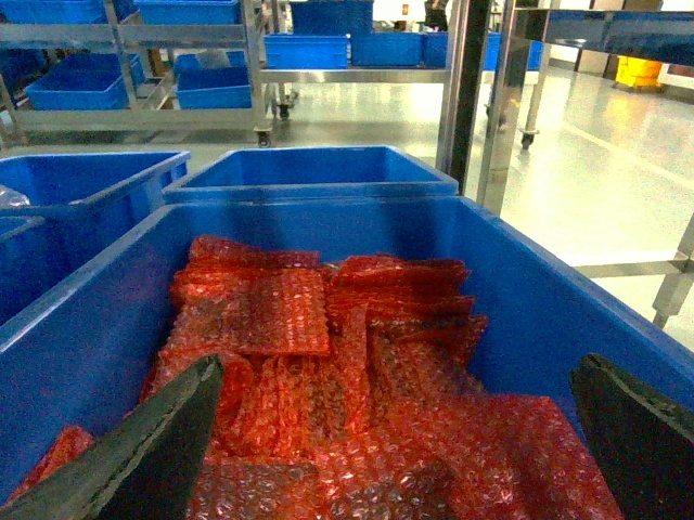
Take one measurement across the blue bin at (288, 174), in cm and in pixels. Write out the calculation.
Actual size ≈ 35.0 cm
Opposite edges: (186, 177), (436, 170)
Size in pixels = √((436 - 186)² + (177 - 170)²) = 250 px
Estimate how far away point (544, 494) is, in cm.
20.9
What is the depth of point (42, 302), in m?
0.261
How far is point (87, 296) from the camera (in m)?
0.292
